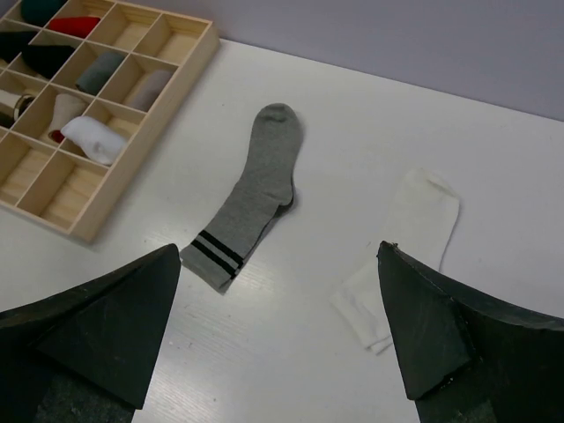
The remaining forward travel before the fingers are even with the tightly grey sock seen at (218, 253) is 19 centimeters.
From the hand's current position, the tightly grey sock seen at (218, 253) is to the left.
